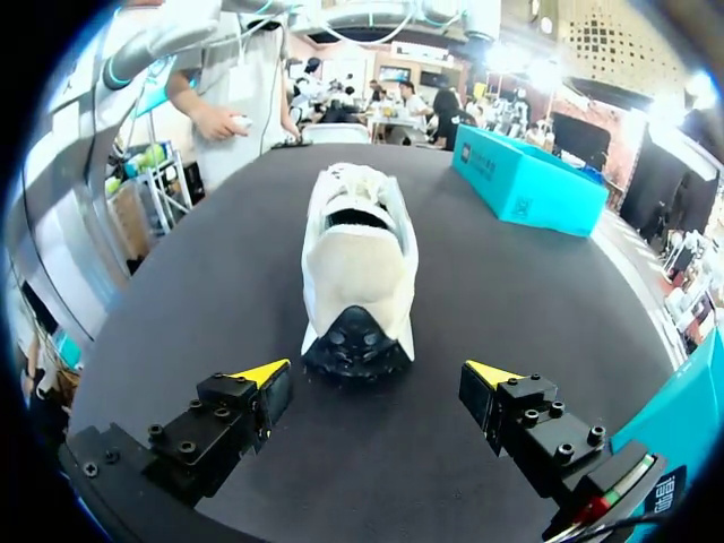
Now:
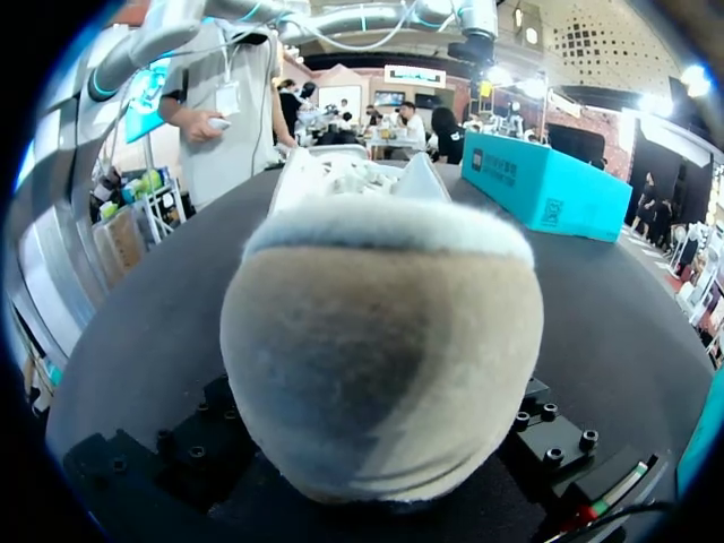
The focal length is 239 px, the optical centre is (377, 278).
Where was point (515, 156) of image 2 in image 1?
[495, 156]
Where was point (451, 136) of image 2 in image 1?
[452, 119]
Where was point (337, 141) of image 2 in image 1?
[340, 120]
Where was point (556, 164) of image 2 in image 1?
[526, 169]
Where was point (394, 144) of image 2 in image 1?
[395, 122]
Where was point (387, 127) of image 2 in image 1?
[389, 104]
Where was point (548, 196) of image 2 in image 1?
[518, 194]
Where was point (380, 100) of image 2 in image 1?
[385, 75]
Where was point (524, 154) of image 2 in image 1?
[502, 155]
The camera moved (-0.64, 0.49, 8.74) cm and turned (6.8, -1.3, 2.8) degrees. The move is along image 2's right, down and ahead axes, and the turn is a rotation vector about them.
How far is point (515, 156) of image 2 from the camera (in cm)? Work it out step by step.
Match in image 1: (495, 156)
Lens distortion: too large to triangulate
Estimated depth: about 33.4 cm
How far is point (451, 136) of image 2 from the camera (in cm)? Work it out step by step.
Match in image 1: (452, 119)
Lens distortion: too large to triangulate
Estimated depth: about 153.2 cm
